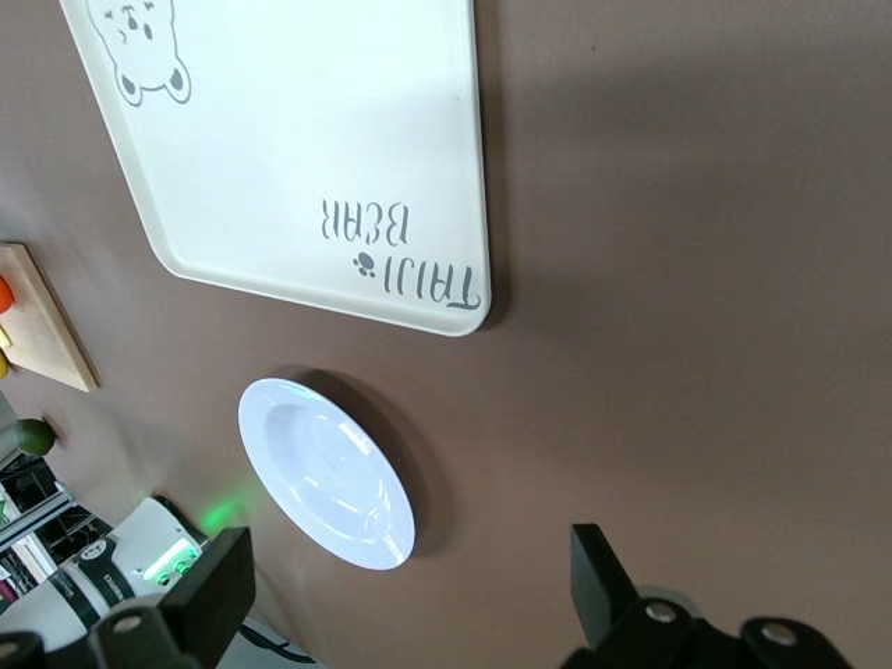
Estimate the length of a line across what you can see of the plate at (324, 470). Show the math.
Physical size ≈ 21.6 cm
Opposite edges: (244, 391), (408, 555)
Size in the image = √((408 − 244)² + (555 − 391)²) = 232 px
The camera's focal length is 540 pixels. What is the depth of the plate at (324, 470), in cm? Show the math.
Depth = focal length × physical size / size in the image = 540 × 21.6 / 232 = 50.3 cm
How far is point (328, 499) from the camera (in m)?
0.56
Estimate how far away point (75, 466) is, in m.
1.17
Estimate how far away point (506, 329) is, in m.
0.35
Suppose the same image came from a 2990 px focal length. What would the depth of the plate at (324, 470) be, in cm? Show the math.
Depth = focal length × physical size / size in the image = 2990 × 21.6 / 232 = 278.4 cm
